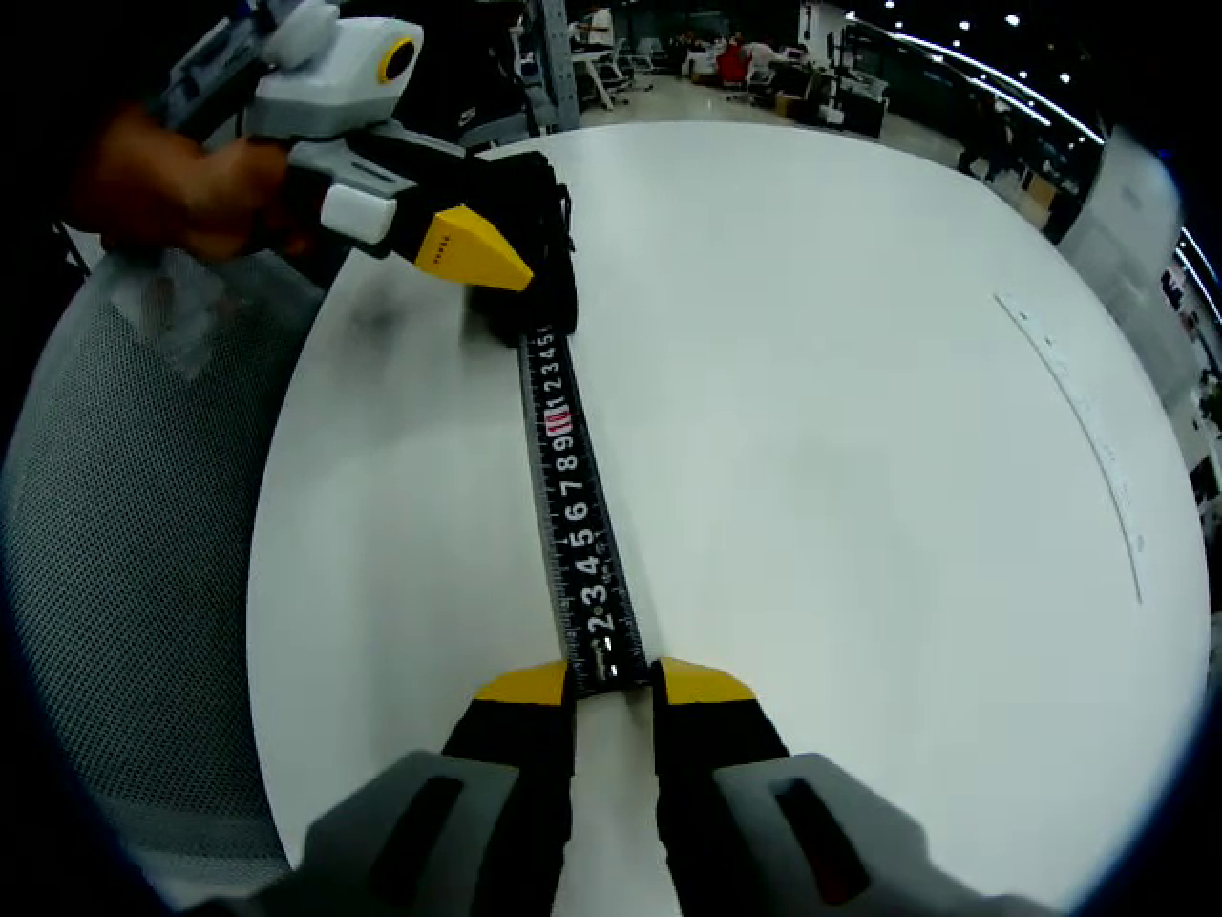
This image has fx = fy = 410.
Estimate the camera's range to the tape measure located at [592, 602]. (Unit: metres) 0.124 metres.
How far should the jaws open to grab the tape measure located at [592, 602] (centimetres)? 2.3 centimetres.
